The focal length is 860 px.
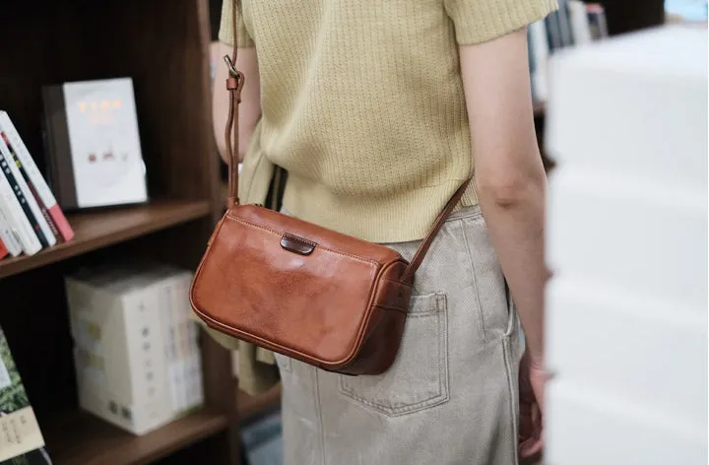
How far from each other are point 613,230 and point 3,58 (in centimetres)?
160

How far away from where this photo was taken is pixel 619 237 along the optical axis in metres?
0.34

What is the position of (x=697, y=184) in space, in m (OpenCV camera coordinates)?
(0.13, -0.02, 0.32)

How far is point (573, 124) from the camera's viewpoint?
13.5 inches

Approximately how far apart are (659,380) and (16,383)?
1310 millimetres

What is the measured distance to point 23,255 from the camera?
1.37m

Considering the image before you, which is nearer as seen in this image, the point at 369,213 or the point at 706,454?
the point at 706,454

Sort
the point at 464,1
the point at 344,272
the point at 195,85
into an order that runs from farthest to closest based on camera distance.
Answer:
the point at 195,85 → the point at 344,272 → the point at 464,1

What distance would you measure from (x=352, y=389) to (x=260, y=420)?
1.21 meters

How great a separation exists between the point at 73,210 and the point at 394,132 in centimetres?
83

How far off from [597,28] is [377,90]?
185cm

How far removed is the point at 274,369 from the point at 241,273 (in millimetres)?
335

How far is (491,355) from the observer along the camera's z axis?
1.09 m

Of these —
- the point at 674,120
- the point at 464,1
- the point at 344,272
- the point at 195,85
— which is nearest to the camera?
the point at 674,120

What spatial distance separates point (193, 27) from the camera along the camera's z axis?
5.10 feet

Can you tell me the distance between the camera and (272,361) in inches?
52.4

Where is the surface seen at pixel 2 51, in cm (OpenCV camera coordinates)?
(-69, -36, 169)

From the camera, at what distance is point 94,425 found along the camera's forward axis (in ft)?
5.73

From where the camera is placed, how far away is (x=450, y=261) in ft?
3.48

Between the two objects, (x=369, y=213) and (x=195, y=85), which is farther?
(x=195, y=85)

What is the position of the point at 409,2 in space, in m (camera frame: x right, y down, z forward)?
(0.06, -0.24, 0.91)

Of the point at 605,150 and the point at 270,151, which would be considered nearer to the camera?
the point at 605,150

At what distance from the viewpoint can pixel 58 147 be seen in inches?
62.4
